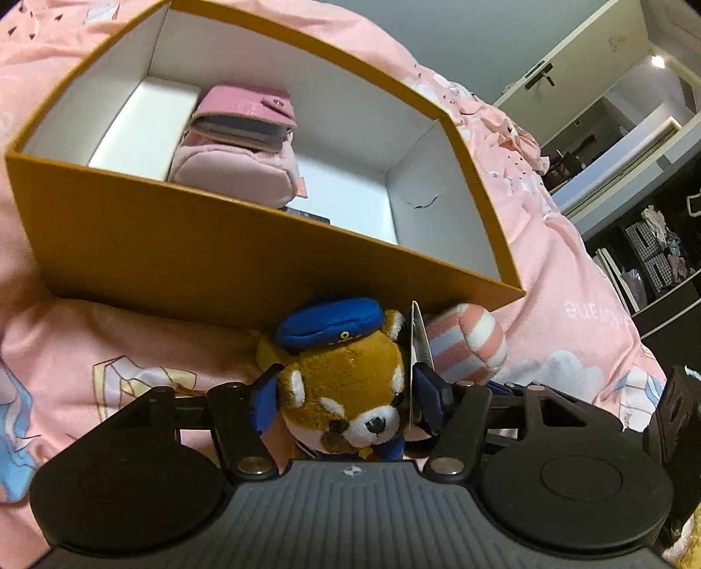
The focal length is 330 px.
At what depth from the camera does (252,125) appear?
197 millimetres

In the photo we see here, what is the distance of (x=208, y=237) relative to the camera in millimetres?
115

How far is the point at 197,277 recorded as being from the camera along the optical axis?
137 mm

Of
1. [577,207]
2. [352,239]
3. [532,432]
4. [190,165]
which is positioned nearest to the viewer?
[532,432]

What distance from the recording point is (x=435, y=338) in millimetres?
185

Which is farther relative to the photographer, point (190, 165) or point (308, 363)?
point (190, 165)

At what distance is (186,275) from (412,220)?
0.24 meters

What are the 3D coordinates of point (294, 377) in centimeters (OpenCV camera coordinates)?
(-2.3, 3.4, 12.8)

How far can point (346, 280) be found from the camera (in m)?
0.16

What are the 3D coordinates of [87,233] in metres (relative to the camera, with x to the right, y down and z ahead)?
(-0.105, -0.023, 0.098)

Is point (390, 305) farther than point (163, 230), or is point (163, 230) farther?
point (390, 305)

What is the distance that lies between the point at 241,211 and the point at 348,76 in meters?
0.22

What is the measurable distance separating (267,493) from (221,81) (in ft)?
1.00

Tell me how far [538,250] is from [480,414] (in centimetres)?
28.0

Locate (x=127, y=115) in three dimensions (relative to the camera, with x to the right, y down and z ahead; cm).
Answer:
(-16.7, -13.2, 17.5)

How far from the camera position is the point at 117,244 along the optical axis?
10.7 centimetres

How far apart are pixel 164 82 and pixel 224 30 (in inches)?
2.73

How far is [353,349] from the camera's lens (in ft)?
0.43

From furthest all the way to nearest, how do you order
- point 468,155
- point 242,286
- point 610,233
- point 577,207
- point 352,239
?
point 577,207 > point 610,233 > point 468,155 > point 242,286 > point 352,239

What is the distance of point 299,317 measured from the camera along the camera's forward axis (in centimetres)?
13.5

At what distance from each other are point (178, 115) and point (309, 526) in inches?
10.62

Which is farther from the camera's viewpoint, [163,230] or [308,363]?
[308,363]

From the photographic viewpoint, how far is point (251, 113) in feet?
0.62
